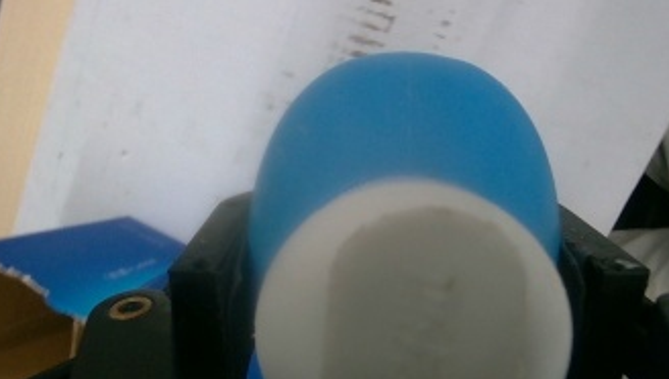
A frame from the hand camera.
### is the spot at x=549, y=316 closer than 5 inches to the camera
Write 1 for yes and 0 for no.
1

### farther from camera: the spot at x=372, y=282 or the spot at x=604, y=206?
the spot at x=604, y=206

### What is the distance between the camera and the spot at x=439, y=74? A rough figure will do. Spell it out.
three inches

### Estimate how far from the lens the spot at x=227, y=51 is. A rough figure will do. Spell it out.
fifteen inches

